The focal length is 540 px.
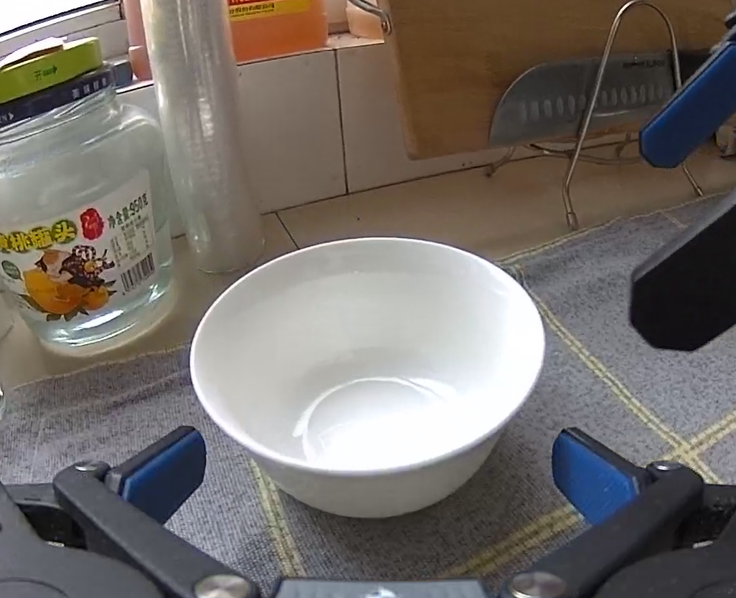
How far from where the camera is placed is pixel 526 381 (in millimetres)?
143

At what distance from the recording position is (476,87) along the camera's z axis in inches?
11.16

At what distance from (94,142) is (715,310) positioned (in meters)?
0.24

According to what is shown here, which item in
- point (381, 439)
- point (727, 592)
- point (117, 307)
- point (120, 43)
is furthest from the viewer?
point (120, 43)

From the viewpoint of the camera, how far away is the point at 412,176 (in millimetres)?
394

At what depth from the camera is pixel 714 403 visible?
0.624ft

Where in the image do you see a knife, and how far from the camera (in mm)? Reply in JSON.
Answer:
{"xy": [547, 101], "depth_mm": 294}

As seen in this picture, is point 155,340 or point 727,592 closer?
point 727,592

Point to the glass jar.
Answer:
(64,211)

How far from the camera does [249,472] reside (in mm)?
184

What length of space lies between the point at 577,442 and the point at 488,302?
72mm

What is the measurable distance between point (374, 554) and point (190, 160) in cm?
21.7

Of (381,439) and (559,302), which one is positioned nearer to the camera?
(381,439)

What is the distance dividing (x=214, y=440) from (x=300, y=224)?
0.605 ft

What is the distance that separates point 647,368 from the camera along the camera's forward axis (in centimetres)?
21.3

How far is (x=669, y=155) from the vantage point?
5.77 inches

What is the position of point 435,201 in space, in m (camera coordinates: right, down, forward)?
(0.046, -0.067, 0.363)

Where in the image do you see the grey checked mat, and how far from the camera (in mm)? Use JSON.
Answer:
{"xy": [638, 398], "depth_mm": 199}

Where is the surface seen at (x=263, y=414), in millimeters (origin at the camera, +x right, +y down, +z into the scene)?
(-35, 39, 176)

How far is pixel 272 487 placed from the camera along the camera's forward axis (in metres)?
0.18
